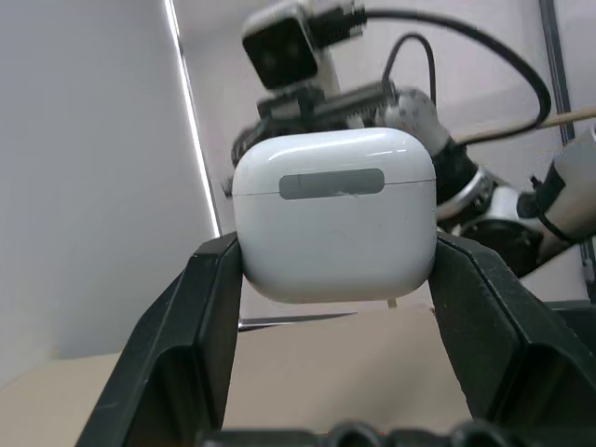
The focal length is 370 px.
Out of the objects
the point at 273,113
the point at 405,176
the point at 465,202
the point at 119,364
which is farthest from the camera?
the point at 465,202

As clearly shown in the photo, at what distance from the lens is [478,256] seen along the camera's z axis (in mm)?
79

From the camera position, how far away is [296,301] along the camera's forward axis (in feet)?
0.32

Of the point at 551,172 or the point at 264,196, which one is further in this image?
the point at 551,172

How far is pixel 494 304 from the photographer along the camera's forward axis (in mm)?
65

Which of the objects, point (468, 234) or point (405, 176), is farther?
point (468, 234)

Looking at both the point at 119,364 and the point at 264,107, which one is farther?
the point at 264,107

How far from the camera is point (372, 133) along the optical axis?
0.09 meters

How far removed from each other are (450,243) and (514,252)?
9.86 inches

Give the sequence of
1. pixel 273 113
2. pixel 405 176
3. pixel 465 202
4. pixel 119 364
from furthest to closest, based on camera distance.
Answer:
pixel 465 202 → pixel 273 113 → pixel 405 176 → pixel 119 364

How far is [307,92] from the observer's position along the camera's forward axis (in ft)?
0.71

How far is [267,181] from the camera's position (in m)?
0.09

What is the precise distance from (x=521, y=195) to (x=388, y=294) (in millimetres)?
278

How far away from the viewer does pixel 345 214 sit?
89 mm

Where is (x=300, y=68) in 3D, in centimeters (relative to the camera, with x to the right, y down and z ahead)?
(0.1, -9.1, 21.2)

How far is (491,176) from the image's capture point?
321mm

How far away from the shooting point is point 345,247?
90 millimetres

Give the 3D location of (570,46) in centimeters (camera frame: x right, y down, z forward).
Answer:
(69.6, -45.7, 92.8)

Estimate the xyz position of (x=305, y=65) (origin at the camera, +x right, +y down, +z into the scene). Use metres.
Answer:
(0.005, -0.091, 0.210)

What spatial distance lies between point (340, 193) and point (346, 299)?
0.090 feet

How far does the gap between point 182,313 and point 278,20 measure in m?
0.18

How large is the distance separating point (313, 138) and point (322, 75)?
14.5cm

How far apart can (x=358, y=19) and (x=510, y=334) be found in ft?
0.64
